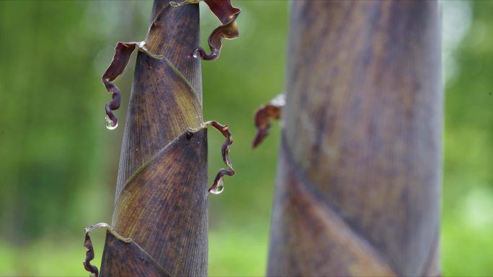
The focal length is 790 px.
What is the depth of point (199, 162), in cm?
48.8
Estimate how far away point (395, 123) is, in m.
0.486
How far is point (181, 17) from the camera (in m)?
0.508
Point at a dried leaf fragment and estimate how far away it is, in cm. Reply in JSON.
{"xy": [115, 73], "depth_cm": 50.1}
